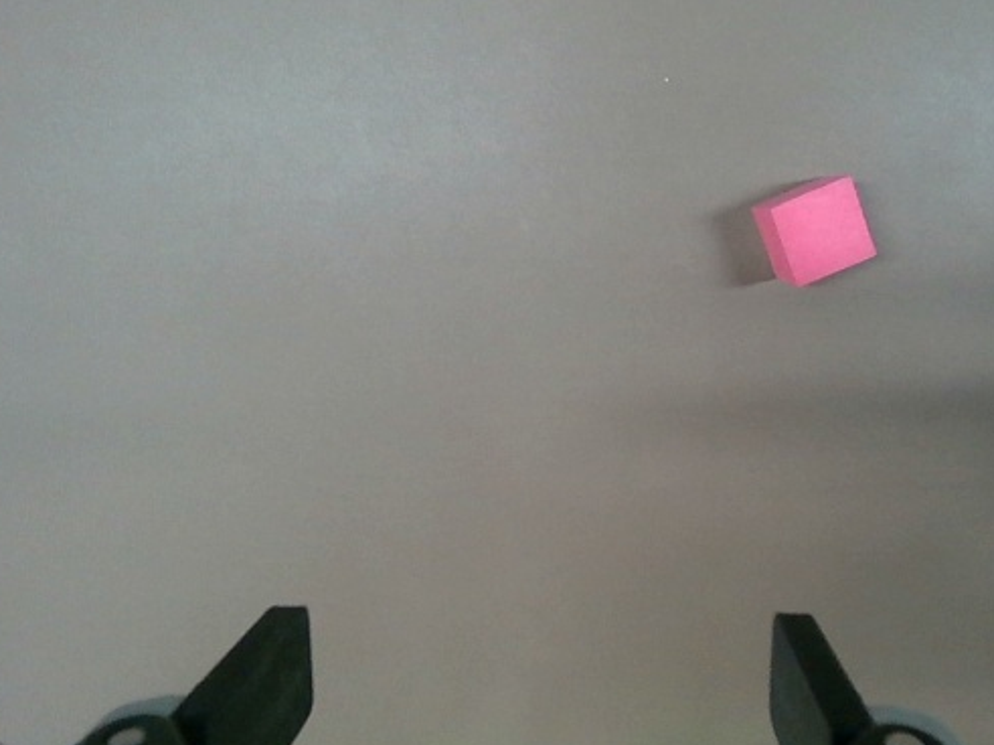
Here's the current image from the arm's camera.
is the pink foam cube located at (812, 225) on the gripper's right side
(yes/no)
yes
Along the approach axis only, how far from the fingertips to the pink foam cube located at (812, 225)? A rough figure will do.
roughly 0.39 m
Going by the picture from the wrist, should the gripper shift up or shift down to point at the pink foam cube located at (812, 225)?
up
